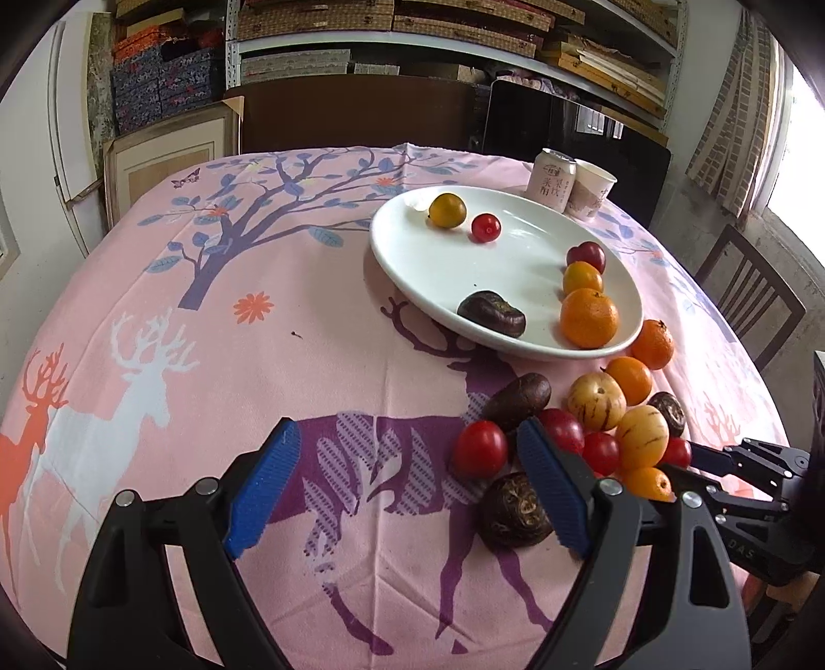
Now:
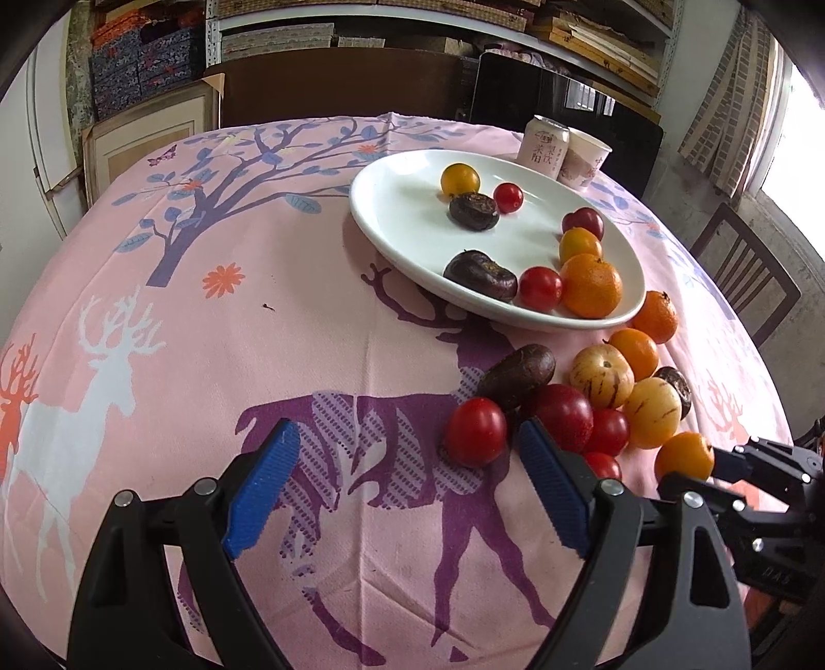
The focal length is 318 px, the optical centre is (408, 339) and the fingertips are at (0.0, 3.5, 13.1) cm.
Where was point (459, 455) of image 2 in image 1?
[465, 470]
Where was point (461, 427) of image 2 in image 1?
[467, 445]
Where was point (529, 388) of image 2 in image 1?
[526, 413]
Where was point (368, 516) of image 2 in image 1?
[384, 520]
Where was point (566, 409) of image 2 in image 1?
[559, 431]
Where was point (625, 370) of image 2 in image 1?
[617, 396]
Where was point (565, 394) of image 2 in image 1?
[559, 418]
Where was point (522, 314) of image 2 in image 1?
[525, 346]
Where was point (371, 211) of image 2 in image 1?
[389, 248]
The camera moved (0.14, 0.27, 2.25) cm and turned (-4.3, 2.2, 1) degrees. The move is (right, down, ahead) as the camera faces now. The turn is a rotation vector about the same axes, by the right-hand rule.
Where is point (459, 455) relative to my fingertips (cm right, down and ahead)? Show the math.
Same point in image 1: (465, 470)
Lens distortion: too large to triangulate
Depth by eye ≈ 12.8 cm
Right of the camera ≈ 2.2 cm
Down from the camera ≈ 5.0 cm
From the fingertips = (right, down, depth) - fingertips = (2.2, 5.0, 12.8) - (0.0, 3.5, 13.1) = (2.2, 1.5, -0.3) cm
Between the fingers? maybe
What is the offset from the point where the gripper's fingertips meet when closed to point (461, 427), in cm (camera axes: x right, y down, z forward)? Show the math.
Same point in image 1: (467, 445)
Lens distortion: too large to triangulate
Depth by eye ≈ 12.7 cm
Right of the camera = (x - centre x) * depth / focal length = (461 - 408) * 12.7 / 318 = 2.1 cm
Down from the camera = (y - centre y) * depth / focal length = (427 - 339) * 12.7 / 318 = 3.5 cm
From the fingertips = (right, down, depth) - fingertips = (2.1, 3.5, 12.7) - (0.0, 3.5, 13.1) = (2.1, 0.0, -0.4) cm
Between the fingers? maybe
